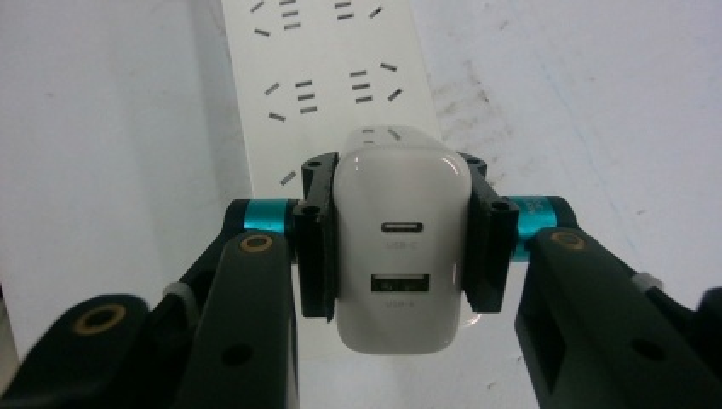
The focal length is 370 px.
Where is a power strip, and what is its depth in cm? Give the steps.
Pixel: (329, 72)
Endpoints: (239, 102), (424, 73)
Size in the image = √((424 - 239)² + (102 - 73)²) = 187 px
Physical size ≈ 8.5 cm
Depth = focal length · physical size / size in the image = 370 · 8.5 / 187 = 16.8 cm
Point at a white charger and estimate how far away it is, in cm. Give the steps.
Pixel: (402, 179)
Endpoints: (338, 240), (464, 240)
Size in the image = 464 - 338 = 126 px
Physical size ≈ 3.2 cm
Depth = focal length · physical size / size in the image = 370 · 3.2 / 126 = 9.4 cm
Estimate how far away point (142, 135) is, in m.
0.193
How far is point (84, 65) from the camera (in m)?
0.198
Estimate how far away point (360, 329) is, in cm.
10.1
